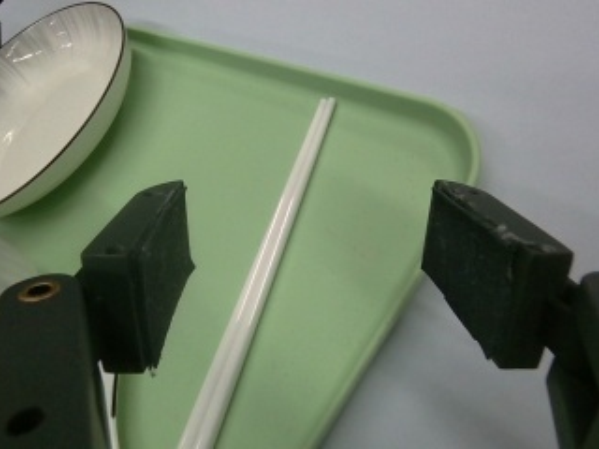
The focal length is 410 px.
Next: depth of the point at 212,19 minus depth of the point at 152,268. Answer: Looks like 20.5 centimeters.
Is the separation between the chopsticks located at 264,272 and the camera under 10 centimeters? Write 1 for yes and 0 for no. Answer: 0
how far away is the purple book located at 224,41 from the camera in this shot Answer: I don't see a purple book.
What's the distance from my viewpoint to the point at 395,152? Answer: 17.5 centimeters from the camera.
